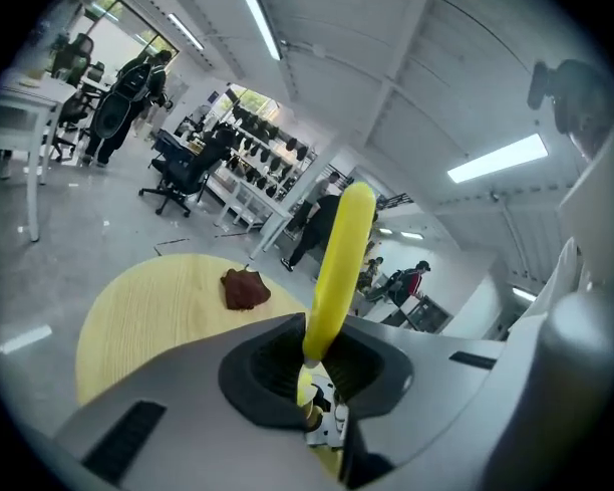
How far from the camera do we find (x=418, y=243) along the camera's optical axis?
397.0cm

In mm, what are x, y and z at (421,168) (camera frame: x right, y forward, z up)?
(2057, 2137, 1367)

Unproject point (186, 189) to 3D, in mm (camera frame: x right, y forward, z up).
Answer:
(-1325, 1334, 608)

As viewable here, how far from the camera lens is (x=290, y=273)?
2.559 metres

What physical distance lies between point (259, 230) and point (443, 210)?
3.826 meters

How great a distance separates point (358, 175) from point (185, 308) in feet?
15.066

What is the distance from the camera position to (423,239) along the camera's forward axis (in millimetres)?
3891

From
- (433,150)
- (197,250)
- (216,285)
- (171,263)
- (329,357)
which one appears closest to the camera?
(329,357)

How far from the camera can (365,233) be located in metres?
0.067

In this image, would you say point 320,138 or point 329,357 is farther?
point 320,138

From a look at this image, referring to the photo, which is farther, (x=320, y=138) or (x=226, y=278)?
(x=320, y=138)

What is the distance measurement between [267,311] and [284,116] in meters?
4.514

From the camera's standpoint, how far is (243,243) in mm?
2230

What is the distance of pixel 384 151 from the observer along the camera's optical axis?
253.1 centimetres

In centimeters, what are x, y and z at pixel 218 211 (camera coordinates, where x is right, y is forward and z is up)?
(-157.1, 241.2, 59.8)

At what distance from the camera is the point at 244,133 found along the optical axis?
2.390 metres

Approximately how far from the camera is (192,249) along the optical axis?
133.3 centimetres

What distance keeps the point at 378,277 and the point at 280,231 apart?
9.666ft

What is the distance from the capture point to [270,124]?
229.9 centimetres

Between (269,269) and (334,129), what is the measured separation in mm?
3048

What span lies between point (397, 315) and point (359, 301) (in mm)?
979

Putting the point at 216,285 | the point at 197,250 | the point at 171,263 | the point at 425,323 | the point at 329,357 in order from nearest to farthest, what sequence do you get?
the point at 329,357 → the point at 171,263 → the point at 216,285 → the point at 197,250 → the point at 425,323
